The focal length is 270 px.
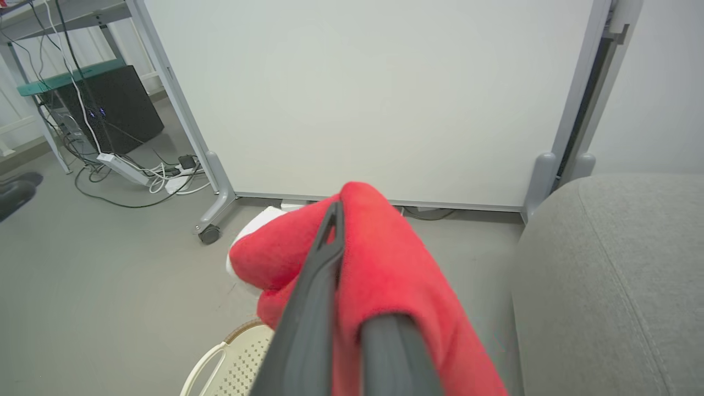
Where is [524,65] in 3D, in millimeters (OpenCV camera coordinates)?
(342, -255, 514)

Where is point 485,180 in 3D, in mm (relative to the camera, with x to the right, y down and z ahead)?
(347, -39, 685)

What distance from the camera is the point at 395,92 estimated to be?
60.9cm

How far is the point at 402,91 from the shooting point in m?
0.603

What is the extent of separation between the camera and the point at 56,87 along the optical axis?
115.4 cm

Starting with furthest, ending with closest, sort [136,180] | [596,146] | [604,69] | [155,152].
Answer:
[155,152], [136,180], [596,146], [604,69]

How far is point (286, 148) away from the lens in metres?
0.780

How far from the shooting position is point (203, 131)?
821 mm

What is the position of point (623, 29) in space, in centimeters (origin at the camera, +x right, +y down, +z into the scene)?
(48.1, -29.1, 43.8)

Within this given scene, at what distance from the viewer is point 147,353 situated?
23.08 inches

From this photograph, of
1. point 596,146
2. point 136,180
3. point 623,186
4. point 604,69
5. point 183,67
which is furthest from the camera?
point 136,180

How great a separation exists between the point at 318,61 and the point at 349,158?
25.4cm

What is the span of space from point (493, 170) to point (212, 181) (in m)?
1.003

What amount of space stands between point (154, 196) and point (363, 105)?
41.11 inches

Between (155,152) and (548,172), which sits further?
(155,152)

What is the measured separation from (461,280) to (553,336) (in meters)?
0.350

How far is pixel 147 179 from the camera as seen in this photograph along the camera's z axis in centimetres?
120.3

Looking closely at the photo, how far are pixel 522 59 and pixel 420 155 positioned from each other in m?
0.286

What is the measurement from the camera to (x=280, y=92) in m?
0.679

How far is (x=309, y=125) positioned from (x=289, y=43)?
0.198m

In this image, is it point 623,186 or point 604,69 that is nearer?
point 623,186

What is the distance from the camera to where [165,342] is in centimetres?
60.5

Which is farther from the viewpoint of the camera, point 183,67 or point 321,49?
point 183,67
